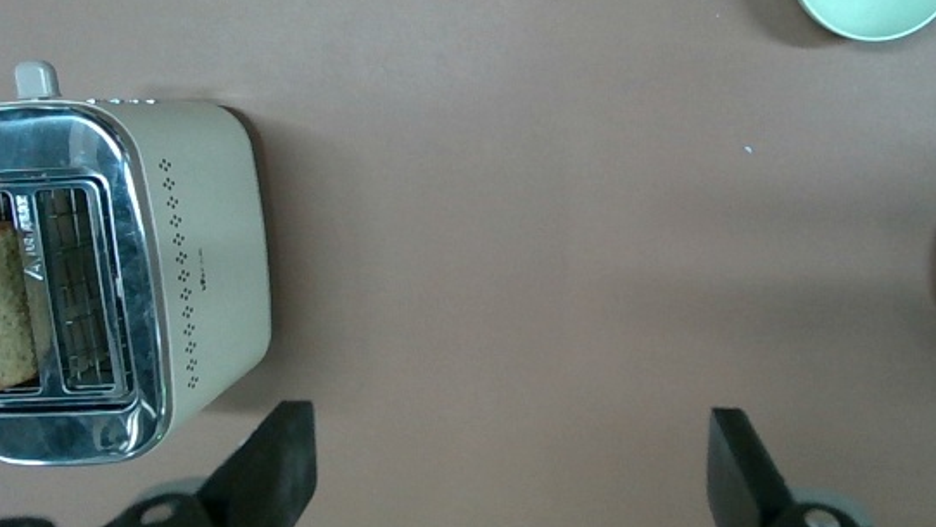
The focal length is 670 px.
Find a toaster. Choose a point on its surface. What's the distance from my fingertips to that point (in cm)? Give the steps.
Where the fingertips would meet: at (512, 443), depth ≈ 16.4 cm
Toaster: at (128, 199), depth ≈ 43.6 cm
Forward = object depth - fingertip depth = 43.6 - 16.4 = 27.2 cm
Right of the fingertips ≈ -27.0 cm
Down from the fingertips ≈ -5.6 cm
Straight-line distance = √(forward² + right² + down²) = √(27.2² + (-27.0)² + (-5.6)²) = 38.7 cm
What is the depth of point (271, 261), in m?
0.61
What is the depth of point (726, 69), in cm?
58.0
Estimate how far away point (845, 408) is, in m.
0.61
